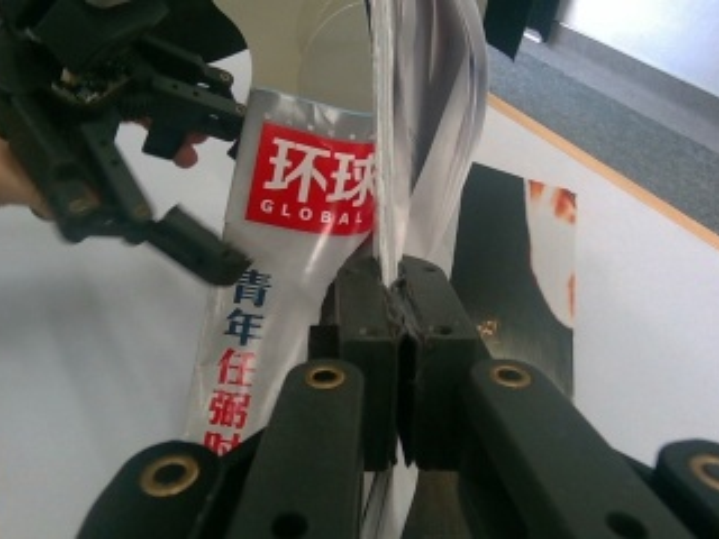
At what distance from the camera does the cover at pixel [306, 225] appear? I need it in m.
Roughly 0.233 meters.
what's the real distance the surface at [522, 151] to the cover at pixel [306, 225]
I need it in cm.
Roughly 30.2 centimeters.
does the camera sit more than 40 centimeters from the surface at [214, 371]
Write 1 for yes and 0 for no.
0
